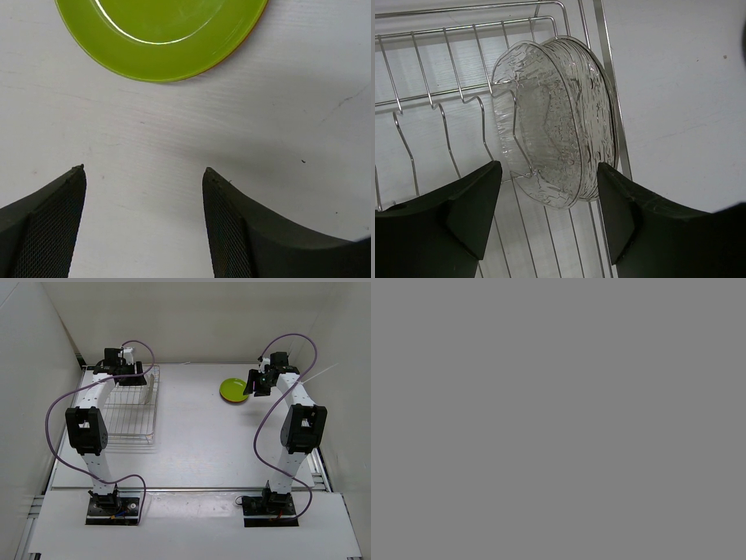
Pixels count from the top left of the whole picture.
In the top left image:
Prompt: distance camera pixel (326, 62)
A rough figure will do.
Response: ~22 cm.

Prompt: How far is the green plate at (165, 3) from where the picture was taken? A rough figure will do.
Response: ~22 cm.

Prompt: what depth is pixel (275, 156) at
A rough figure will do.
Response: ~24 cm.

